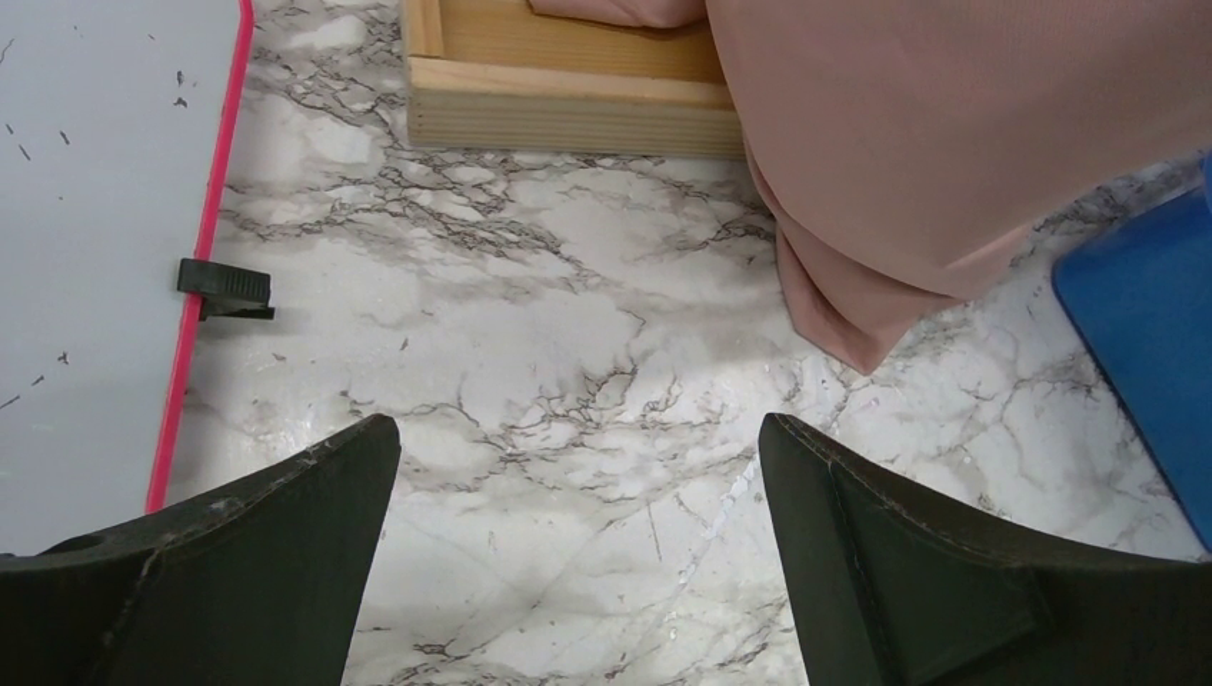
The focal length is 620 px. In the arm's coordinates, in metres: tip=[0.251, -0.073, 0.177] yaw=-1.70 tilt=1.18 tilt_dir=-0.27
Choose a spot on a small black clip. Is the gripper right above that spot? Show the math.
Small black clip: pixel (233, 289)
Where the gripper would land: (487, 481)
Gap right in the picture ≈ -0.109 m
Gap up in the picture ≈ 0.069 m
Picture right, in the arm's axes = (cos(yaw), sin(yaw)) = (cos(-1.70), sin(-1.70)) = (-0.129, -0.992)
Picture up, in the arm's axes = (-sin(yaw), cos(yaw)) = (0.992, -0.129)
Move = gap right * picture right + gap up * picture up = -0.109 * (-0.129, -0.992) + 0.069 * (0.992, -0.129) = (0.083, 0.099) m
Goal = tip + move = (0.251, -0.073) + (0.083, 0.099) = (0.334, 0.026) m
Distance to move = sqrt(0.083^2 + 0.099^2) = 0.129 m
Lined up (within 0.02 m)? 0.129 >= 0.02, so no
